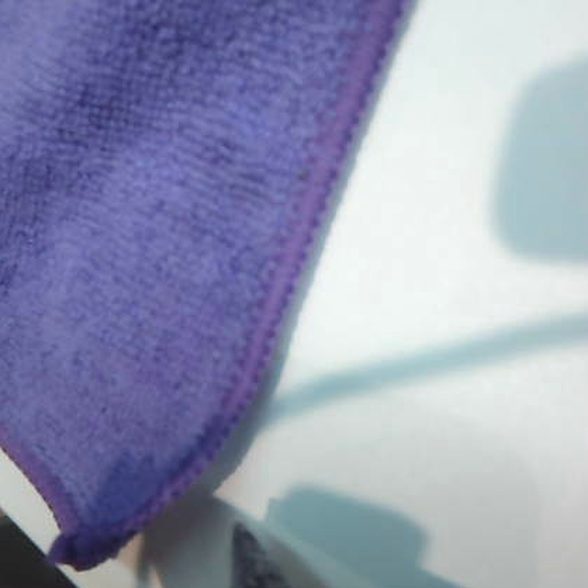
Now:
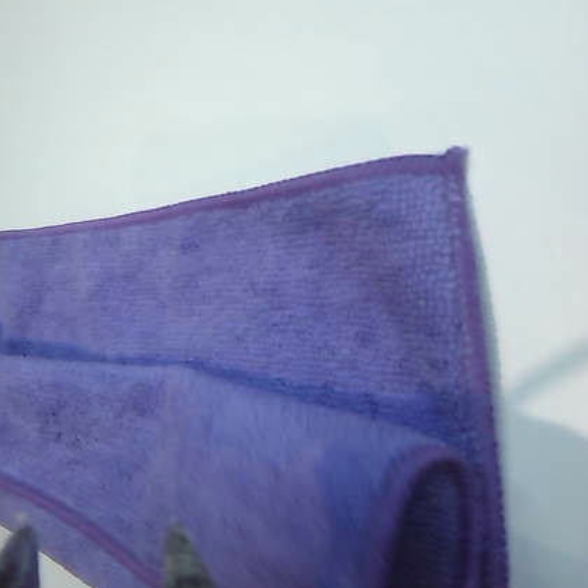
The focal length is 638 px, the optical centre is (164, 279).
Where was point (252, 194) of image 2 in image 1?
out of view
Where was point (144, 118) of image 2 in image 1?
out of view
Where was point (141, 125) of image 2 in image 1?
out of view
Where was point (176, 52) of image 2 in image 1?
out of view
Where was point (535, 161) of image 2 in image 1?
out of view
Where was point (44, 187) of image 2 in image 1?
out of view
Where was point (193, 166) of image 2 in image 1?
out of view
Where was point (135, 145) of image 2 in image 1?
out of view
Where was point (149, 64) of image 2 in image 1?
out of view
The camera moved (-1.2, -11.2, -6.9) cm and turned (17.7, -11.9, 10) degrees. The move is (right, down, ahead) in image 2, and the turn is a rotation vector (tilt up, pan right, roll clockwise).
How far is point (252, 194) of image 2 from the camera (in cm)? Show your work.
Same point in image 1: out of view, so can't triangulate
Depth by eye: about 19.8 cm
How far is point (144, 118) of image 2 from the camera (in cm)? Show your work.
Same point in image 1: out of view, so can't triangulate
Depth by eye: about 25.2 cm
